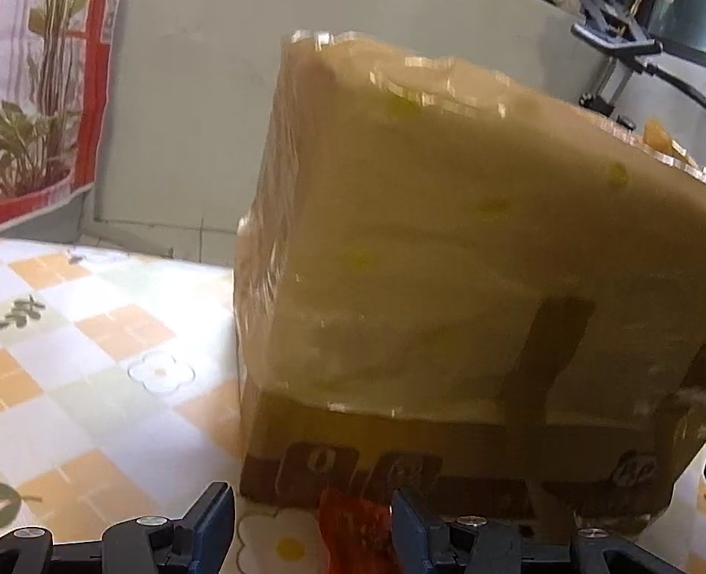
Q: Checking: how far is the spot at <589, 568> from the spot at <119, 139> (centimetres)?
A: 164.2
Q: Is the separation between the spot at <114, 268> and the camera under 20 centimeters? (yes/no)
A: no
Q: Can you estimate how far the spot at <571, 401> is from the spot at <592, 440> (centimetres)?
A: 4.0
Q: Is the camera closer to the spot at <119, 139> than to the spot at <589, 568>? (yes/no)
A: no
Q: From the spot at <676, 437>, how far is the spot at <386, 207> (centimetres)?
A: 22.1
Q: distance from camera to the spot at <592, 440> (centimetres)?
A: 27.7
